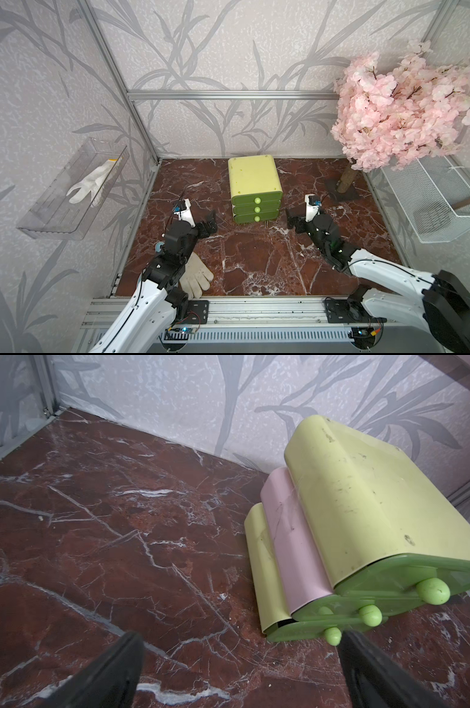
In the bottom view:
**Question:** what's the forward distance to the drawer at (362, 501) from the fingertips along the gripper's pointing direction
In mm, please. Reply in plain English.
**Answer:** The drawer at (362, 501) lies ahead of the gripper tips, along the gripper axis, by 106 mm.

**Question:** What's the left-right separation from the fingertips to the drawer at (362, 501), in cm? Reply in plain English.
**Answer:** Lining my fingers up with the drawer at (362, 501) takes a sideways move of 10.6 cm to the right.

